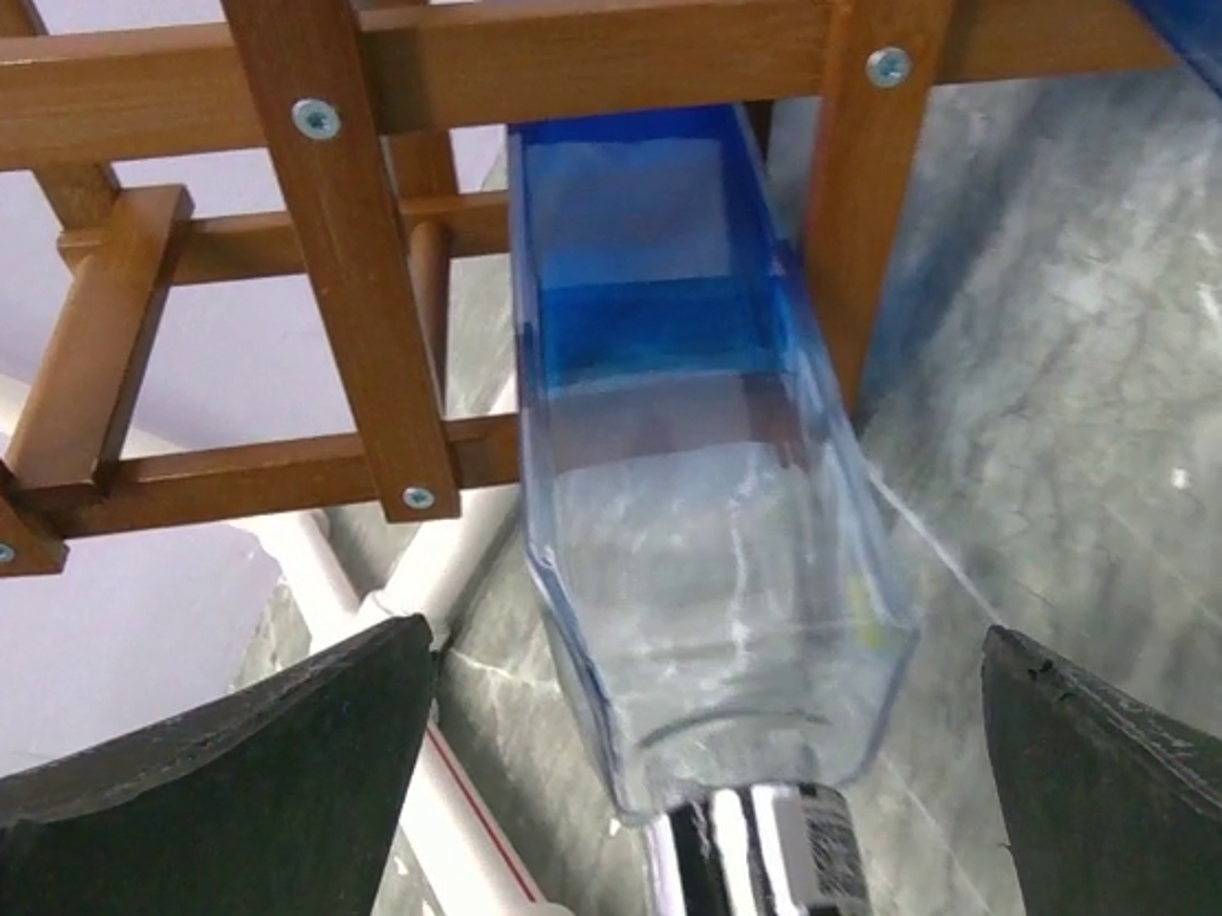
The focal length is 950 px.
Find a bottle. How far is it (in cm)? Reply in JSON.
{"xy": [729, 622], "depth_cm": 15.1}
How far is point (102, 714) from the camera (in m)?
0.505
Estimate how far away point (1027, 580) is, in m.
0.215
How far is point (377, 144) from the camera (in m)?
0.172
